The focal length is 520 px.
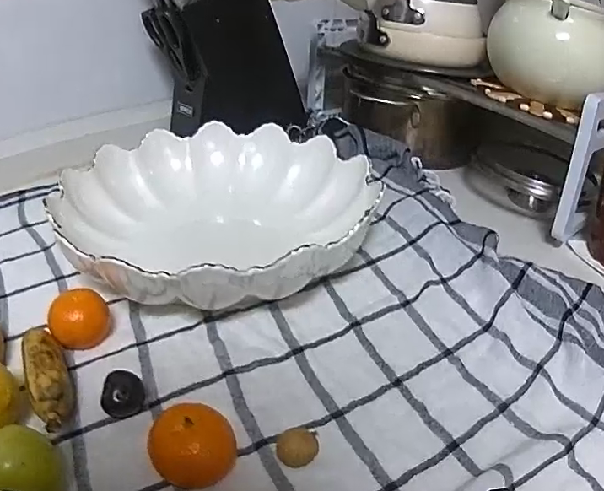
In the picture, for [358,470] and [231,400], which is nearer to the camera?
[358,470]

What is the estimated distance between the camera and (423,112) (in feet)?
2.063

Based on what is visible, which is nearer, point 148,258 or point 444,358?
point 444,358

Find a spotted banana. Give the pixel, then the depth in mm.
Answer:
(49, 380), 289 mm

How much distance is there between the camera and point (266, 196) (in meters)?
0.538

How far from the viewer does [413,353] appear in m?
0.366

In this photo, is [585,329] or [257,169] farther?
[257,169]

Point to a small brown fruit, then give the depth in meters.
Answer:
(298, 447), 0.272 meters

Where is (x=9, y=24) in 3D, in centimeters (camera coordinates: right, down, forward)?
(-33.6, -28.3, 51.7)

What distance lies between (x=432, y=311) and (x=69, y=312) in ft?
0.908

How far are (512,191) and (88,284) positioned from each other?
0.504 metres

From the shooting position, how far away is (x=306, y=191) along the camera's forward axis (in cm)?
52.6

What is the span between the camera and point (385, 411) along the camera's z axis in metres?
0.317

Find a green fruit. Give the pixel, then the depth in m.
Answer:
(21,466), 0.221 m

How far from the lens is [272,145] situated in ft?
1.805

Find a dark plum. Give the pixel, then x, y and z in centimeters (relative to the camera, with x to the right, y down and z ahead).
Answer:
(121,392), at (-10.9, 8.7, 29.3)

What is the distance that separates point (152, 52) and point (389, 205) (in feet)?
1.211

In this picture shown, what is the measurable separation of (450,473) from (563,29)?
1.517ft

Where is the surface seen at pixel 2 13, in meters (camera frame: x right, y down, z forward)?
(-0.341, -0.296, 0.504)

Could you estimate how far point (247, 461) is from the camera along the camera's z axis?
0.910ft

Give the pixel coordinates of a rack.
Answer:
[535,117]

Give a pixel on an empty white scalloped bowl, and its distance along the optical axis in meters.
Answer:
[213,201], 0.537 meters

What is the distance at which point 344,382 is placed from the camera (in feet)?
1.108
